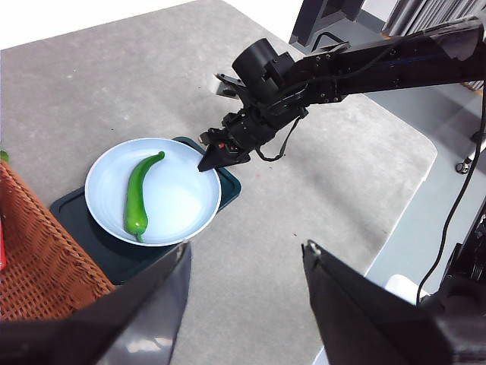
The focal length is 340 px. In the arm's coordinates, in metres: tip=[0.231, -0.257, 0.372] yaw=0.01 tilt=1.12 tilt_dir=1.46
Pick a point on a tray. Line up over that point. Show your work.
Tray: at (115, 255)
Spot straight below the gripper: below the picture
Error right in the picture: about -0.108 m
Error up in the picture: about 0.191 m
Picture right, in the arm's axes = (cos(yaw), sin(yaw)) = (cos(0.01), sin(0.01)) = (1.000, 0.010)
Picture up, in the arm's axes = (-sin(yaw), cos(yaw)) = (-0.010, 1.000)
Move = error right * picture right + error up * picture up = -0.108 * (1.000, 0.010) + 0.191 * (-0.010, 1.000) = (-0.110, 0.190) m
Goal = tip + move = (0.231, -0.257) + (-0.110, 0.190) = (0.121, -0.067) m
Length of the move = sqrt((-0.110)^2 + 0.190^2) = 0.220 m
Lined up before moving (within 0.02 m)? 0.220 >= 0.02, so no
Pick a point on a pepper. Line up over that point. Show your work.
Pepper: at (138, 199)
Spot straight below the gripper: below the picture
Error right in the picture: about -0.095 m
Error up in the picture: about 0.277 m
Picture right, in the arm's axes = (cos(yaw), sin(yaw)) = (cos(0.01), sin(0.01)) = (1.000, 0.010)
Picture up, in the arm's axes = (-sin(yaw), cos(yaw)) = (-0.010, 1.000)
Move = error right * picture right + error up * picture up = -0.095 * (1.000, 0.010) + 0.277 * (-0.010, 1.000) = (-0.098, 0.276) m
Goal = tip + move = (0.231, -0.257) + (-0.098, 0.276) = (0.133, 0.019) m
Length of the move = sqrt((-0.098)^2 + 0.276^2) = 0.293 m
Lined up before moving (within 0.02 m)? 0.293 >= 0.02, so no
